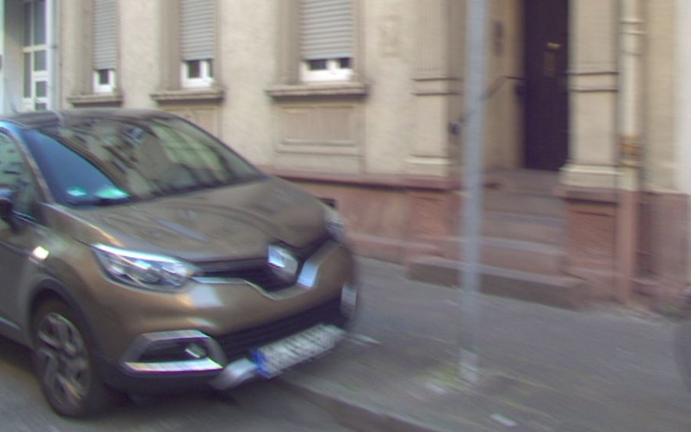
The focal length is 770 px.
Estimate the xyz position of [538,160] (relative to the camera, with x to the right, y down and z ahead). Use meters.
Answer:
(1.92, -0.52, 7.51)

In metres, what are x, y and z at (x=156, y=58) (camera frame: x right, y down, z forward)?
(-2.51, -2.05, 10.46)

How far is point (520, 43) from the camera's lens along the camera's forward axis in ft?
24.4

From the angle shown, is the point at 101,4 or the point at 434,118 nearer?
the point at 434,118

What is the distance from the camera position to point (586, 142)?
19.2ft

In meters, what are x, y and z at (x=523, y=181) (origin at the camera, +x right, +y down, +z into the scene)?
(1.67, -0.31, 7.15)

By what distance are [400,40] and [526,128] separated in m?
1.53

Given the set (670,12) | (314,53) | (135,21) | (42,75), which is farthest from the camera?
(42,75)

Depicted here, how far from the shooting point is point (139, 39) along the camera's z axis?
35.2 feet

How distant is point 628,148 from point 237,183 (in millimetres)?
2828

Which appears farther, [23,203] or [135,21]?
[135,21]

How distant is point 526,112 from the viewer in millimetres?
7576

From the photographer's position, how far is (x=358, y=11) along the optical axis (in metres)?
7.60

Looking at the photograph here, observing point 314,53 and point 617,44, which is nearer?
point 617,44

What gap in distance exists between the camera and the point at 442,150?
6.87m

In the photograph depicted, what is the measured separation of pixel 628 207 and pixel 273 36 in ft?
15.2

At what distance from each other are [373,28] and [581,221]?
2.87m

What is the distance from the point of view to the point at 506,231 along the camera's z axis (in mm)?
6632

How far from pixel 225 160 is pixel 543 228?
106 inches

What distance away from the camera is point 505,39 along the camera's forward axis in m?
7.43

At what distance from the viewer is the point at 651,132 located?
18.1 feet

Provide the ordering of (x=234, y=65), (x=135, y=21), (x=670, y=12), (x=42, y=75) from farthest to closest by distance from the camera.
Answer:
(x=42, y=75)
(x=135, y=21)
(x=234, y=65)
(x=670, y=12)

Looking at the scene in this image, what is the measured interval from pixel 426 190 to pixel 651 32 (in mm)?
2465
